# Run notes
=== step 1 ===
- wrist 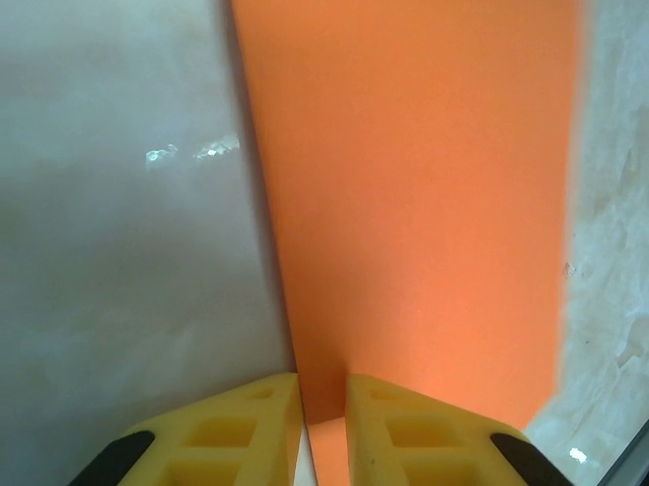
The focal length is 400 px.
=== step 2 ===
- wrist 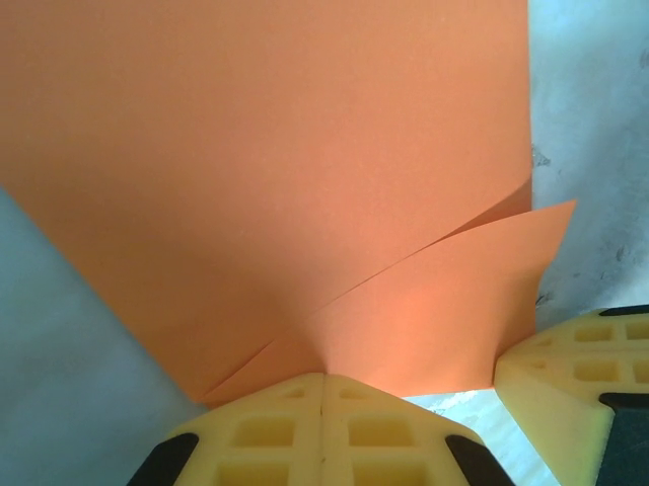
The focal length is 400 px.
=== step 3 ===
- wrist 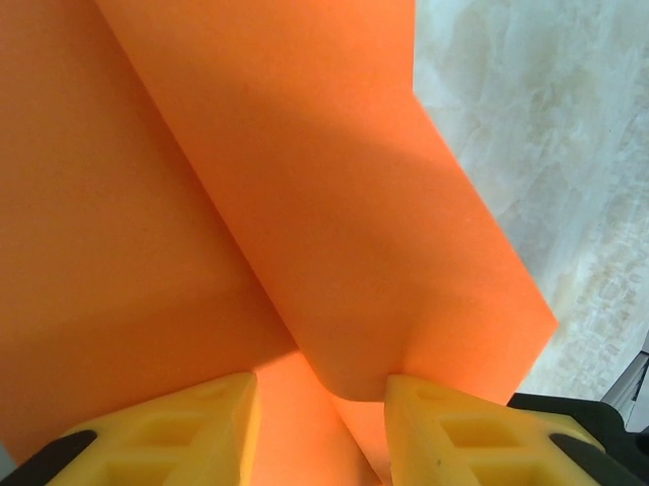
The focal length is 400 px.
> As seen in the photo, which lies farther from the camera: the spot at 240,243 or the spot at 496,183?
the spot at 496,183
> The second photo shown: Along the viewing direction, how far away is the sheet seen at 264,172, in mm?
69mm
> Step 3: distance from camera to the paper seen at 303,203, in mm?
79mm
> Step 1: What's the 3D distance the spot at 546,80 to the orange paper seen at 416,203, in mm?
68mm
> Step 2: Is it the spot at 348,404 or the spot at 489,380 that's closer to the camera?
the spot at 348,404
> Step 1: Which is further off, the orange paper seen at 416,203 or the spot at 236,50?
the orange paper seen at 416,203
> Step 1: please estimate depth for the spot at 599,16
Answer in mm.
137mm
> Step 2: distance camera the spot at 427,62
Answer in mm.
78mm
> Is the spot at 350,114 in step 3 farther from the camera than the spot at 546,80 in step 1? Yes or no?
no
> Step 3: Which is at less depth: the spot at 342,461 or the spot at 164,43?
the spot at 164,43
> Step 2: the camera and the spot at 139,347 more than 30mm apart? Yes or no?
yes
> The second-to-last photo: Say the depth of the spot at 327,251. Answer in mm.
82mm
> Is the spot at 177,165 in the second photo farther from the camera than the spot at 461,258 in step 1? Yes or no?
no
